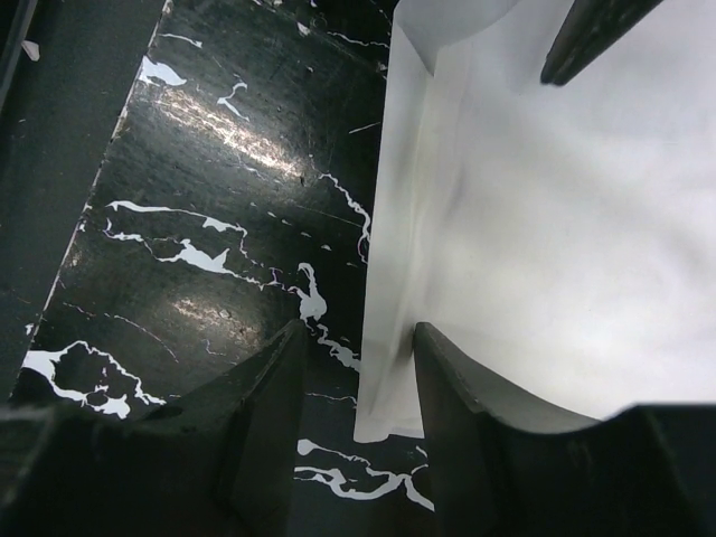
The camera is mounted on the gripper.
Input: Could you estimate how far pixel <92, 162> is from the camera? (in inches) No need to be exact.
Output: 5 inches
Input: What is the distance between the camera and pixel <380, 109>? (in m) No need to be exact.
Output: 0.14 metres
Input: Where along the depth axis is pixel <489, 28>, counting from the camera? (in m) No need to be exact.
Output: 0.13 metres
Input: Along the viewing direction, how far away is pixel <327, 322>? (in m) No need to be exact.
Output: 0.15 metres
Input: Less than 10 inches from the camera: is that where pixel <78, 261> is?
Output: yes
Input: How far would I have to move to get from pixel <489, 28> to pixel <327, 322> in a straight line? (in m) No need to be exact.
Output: 0.11 metres
